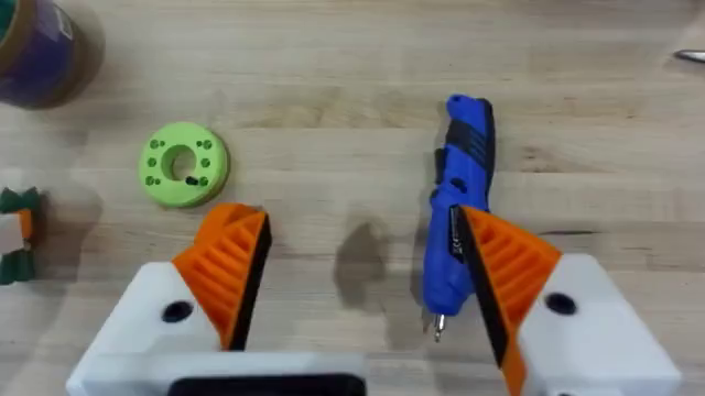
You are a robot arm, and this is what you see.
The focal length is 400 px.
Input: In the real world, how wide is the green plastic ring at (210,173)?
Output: 9.0 centimetres
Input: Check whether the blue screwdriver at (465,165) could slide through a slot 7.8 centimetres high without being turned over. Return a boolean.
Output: True
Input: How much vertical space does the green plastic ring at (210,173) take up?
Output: 2.2 centimetres
